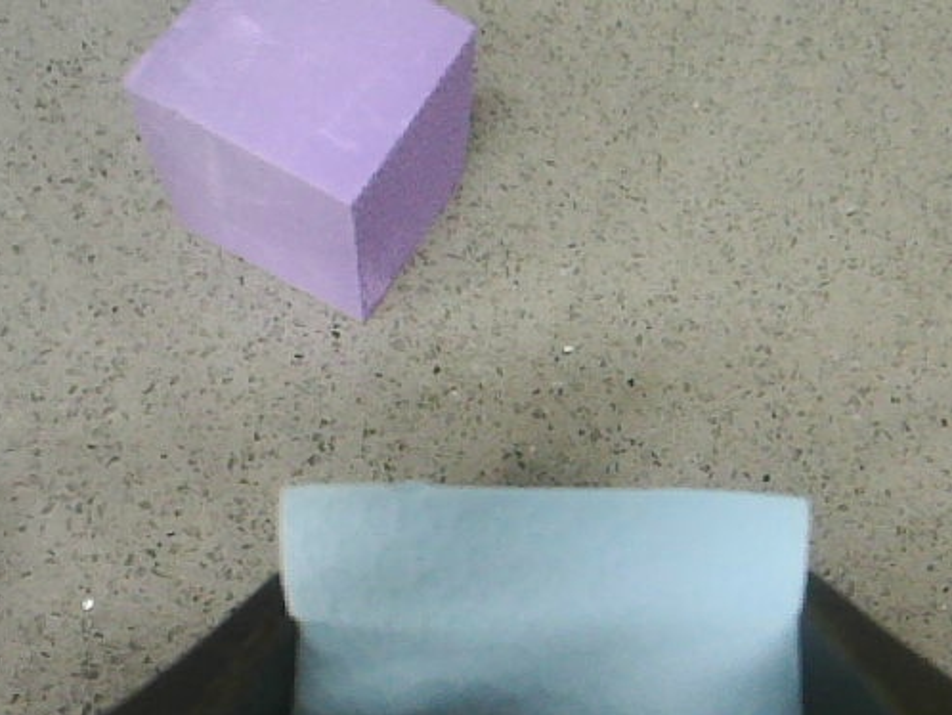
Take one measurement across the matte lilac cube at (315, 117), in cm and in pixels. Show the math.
True span: about 8.4 cm
Endpoints: (162, 35), (452, 191)
Span in the image = sqrt((452 - 162)^2 + (191 - 35)^2) = 329 px
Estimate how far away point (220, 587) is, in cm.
23.1
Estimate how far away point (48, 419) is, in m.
0.240
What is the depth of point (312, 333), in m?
0.258
